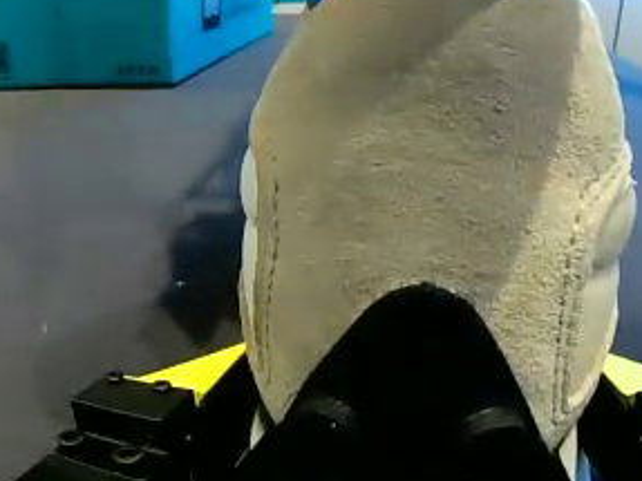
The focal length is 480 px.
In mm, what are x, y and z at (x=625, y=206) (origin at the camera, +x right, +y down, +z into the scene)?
(50, -4, 67)

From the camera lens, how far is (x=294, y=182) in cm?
7.4

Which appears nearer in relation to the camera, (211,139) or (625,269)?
(625,269)

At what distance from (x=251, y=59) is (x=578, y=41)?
549 millimetres

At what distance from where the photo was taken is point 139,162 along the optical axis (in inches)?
11.56

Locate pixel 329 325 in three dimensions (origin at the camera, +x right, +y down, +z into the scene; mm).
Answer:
(1, 14, 76)

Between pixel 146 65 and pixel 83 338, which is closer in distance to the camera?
pixel 83 338

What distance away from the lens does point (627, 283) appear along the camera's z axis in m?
0.176

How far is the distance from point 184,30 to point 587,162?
0.467 metres

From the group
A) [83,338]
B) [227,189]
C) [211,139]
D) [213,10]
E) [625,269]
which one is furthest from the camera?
[213,10]

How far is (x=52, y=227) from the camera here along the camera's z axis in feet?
0.737

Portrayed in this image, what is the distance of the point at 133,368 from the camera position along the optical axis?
151 mm

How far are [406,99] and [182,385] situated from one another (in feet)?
0.230

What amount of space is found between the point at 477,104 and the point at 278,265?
1.59 inches

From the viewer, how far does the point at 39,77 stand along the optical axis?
467 mm

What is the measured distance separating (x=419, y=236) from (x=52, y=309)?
167mm

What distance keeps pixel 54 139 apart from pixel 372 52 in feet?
1.157

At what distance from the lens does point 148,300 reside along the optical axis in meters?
0.181

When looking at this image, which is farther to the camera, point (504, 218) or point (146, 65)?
point (146, 65)

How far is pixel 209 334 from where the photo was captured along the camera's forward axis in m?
0.166

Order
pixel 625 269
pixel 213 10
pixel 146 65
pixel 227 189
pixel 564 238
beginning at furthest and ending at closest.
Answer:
pixel 213 10 → pixel 146 65 → pixel 227 189 → pixel 625 269 → pixel 564 238

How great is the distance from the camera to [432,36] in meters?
0.061

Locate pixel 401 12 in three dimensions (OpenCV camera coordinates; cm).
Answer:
(1.1, -3.2, 6.1)
